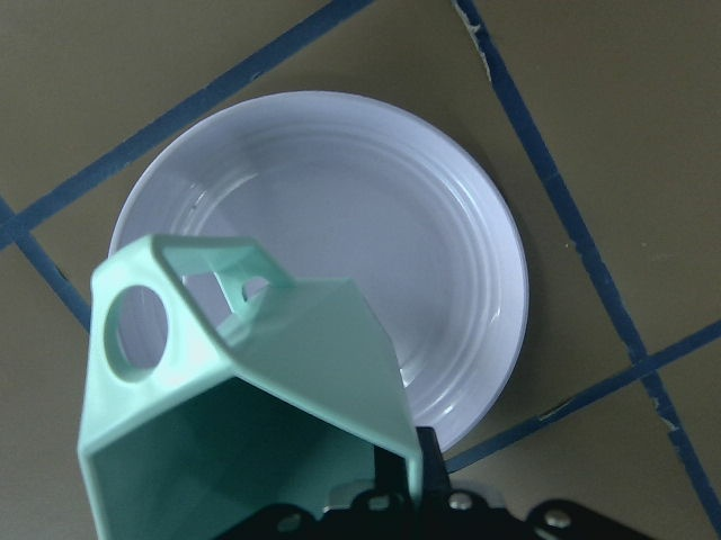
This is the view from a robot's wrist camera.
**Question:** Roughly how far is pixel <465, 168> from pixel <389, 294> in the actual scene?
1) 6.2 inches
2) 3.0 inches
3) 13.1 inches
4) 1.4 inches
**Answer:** 2

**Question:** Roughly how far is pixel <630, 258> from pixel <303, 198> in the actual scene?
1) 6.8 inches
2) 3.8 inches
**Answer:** 1

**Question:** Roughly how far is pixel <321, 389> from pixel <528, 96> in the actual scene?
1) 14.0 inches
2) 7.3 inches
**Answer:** 2

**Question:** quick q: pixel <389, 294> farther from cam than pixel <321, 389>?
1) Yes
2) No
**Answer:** 1

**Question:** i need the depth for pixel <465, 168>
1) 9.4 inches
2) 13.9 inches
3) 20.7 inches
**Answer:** 1

